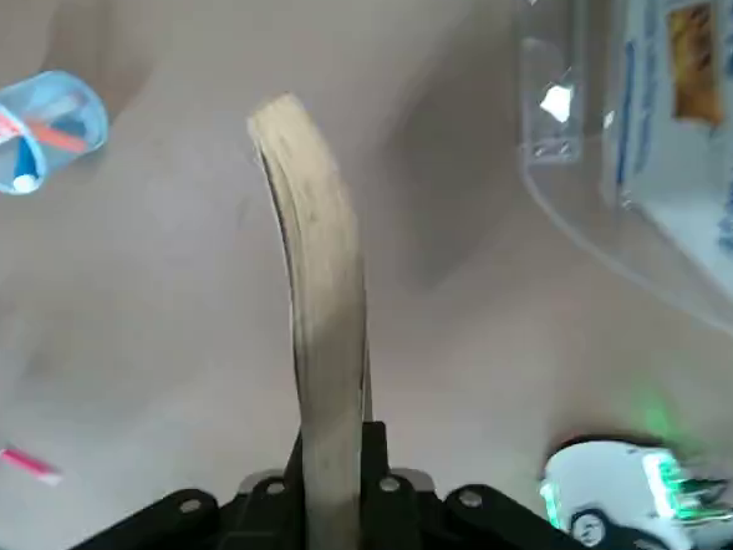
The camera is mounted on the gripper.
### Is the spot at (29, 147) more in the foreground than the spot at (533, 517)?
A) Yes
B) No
B

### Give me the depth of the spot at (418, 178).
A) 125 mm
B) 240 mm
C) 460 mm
C

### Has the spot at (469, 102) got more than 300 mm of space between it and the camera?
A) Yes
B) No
A

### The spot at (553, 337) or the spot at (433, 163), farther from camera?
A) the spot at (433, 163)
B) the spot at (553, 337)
B

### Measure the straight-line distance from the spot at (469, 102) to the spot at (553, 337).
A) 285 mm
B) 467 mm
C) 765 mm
A

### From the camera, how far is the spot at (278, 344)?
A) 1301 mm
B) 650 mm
B

